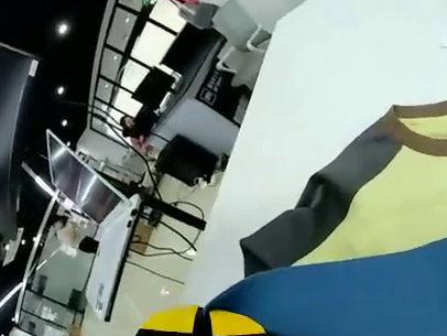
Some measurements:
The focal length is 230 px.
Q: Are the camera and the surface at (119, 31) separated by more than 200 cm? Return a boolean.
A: True
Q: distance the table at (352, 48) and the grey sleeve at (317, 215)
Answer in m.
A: Roughly 0.310 m.
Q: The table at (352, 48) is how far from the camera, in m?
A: Roughly 0.324 m.
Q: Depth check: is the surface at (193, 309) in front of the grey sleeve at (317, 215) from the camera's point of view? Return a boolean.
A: True
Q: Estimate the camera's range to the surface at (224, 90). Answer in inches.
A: Roughly 82.4 in.
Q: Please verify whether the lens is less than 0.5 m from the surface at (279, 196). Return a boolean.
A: True
